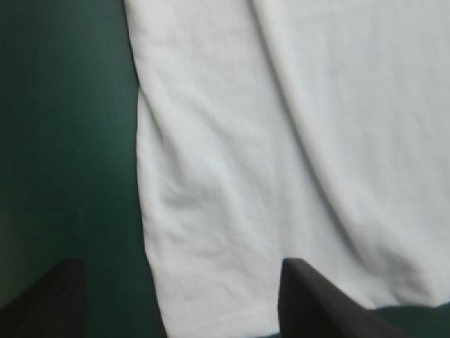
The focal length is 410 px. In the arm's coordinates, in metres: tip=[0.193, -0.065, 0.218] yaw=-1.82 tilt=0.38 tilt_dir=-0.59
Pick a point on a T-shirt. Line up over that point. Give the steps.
T-shirt: pixel (295, 116)
Spot straight below the gripper: (155, 228)
Error right in the picture ≈ 0.091 m
Error up in the picture ≈ 0.069 m
Picture right, in the arm's axes = (cos(yaw), sin(yaw)) = (cos(-1.82), sin(-1.82)) = (-0.247, -0.969)
Picture up, in the arm's axes = (-sin(yaw), cos(yaw)) = (0.969, -0.247)
Move = error right · picture right + error up · picture up = 0.091 · (-0.247, -0.969) + 0.069 · (0.969, -0.247) = (0.044, -0.105) m
Goal = tip + move = (0.193, -0.065) + (0.044, -0.105) = (0.237, -0.170) m
Length of the move = √(0.044² + (-0.105)²) = 0.114 m
Already lined up (within 0.02 m)? 0.114 ≥ 0.02, so no
